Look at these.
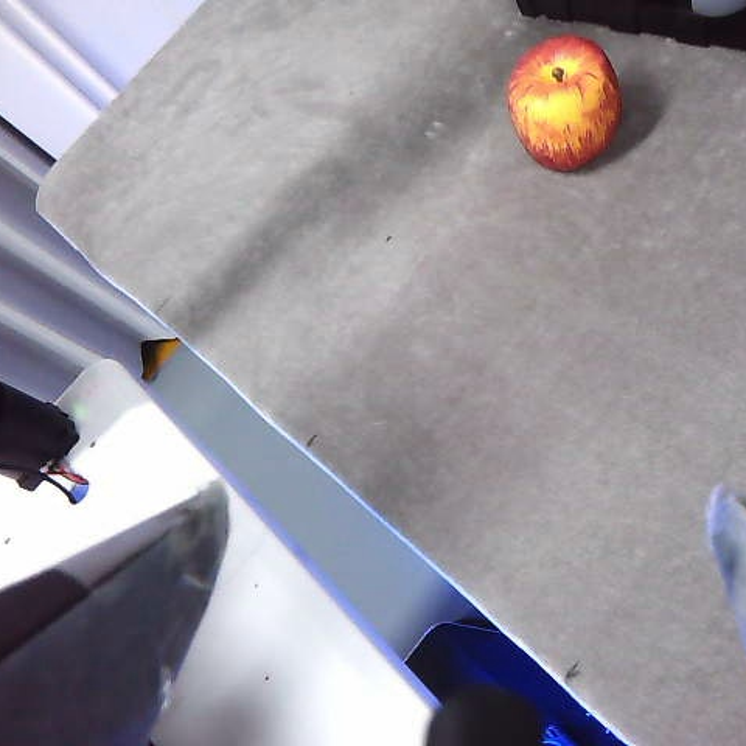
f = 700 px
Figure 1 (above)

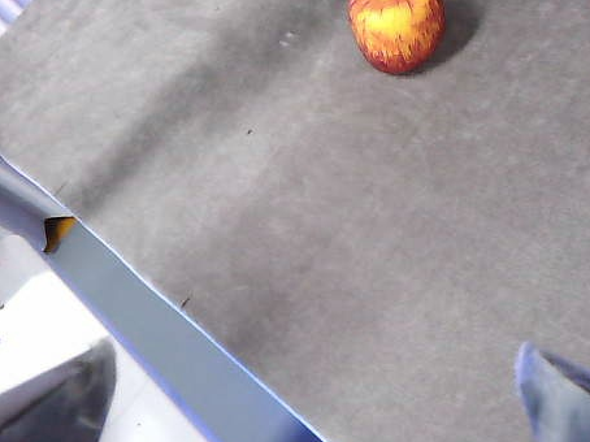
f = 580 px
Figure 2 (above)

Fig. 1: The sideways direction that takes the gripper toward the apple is right.
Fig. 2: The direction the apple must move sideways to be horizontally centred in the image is left.
